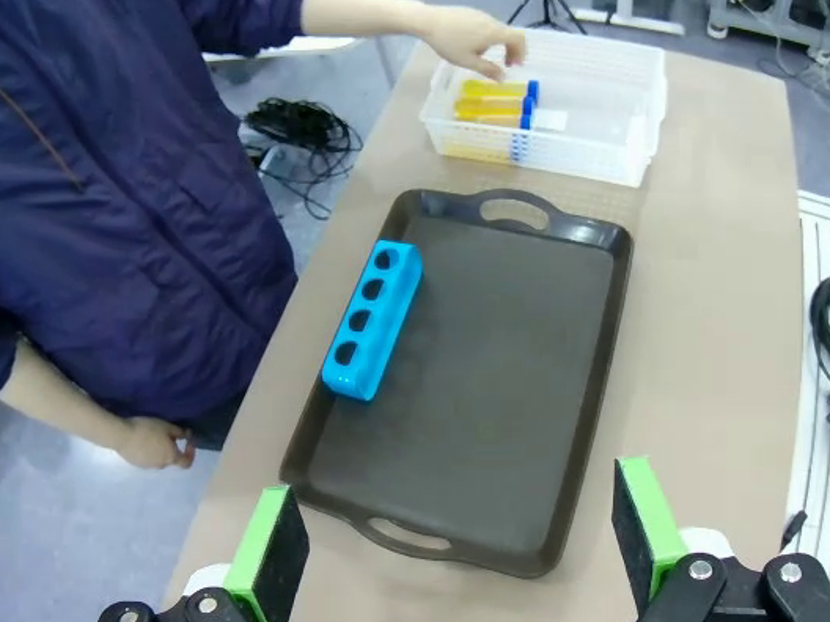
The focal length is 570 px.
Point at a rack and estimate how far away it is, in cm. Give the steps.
Pixel: (371, 321)
Endpoints: (343, 394), (406, 242)
Apparent span = √((406 − 343)² + (394 − 242)²) = 165 px
Actual span ≈ 17.5 cm
Depth = focal length × actual span / apparent span = 570 × 17.5 / 165 = 60.5 cm
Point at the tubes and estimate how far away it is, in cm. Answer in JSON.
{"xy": [499, 109], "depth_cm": 71.9}
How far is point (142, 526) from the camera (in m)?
1.549
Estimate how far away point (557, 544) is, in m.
0.483
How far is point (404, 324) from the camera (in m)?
0.631
